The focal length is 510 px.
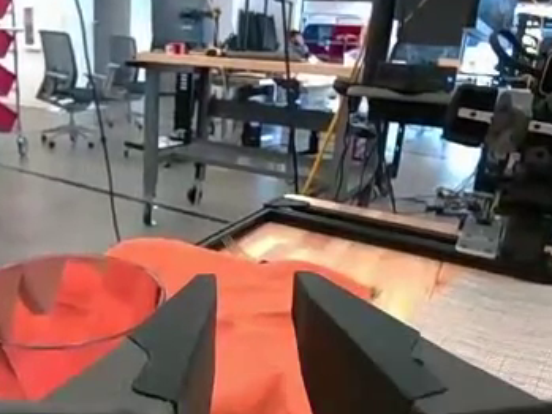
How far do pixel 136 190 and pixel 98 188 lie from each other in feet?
0.896

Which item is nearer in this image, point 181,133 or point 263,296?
point 263,296

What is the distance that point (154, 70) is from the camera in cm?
289.9

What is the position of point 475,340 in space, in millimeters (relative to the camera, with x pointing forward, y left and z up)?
(536, -196, -134)

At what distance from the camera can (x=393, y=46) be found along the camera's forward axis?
114.0cm

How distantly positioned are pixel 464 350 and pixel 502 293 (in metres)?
0.167

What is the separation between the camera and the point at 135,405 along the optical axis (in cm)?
5.4

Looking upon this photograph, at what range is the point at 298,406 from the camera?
1.278 feet

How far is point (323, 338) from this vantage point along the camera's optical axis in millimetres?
90

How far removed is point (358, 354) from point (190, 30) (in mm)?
4509

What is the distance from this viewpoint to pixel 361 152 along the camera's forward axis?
1258 millimetres

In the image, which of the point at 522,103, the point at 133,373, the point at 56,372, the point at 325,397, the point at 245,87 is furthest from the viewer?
the point at 245,87

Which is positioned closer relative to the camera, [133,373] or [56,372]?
[133,373]

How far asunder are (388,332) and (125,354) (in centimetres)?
3.8

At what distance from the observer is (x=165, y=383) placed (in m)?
0.059

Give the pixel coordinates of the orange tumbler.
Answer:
[54,321]

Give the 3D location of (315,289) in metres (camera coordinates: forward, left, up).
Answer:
(0.097, -0.007, -0.015)

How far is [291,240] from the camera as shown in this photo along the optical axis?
30.37 inches
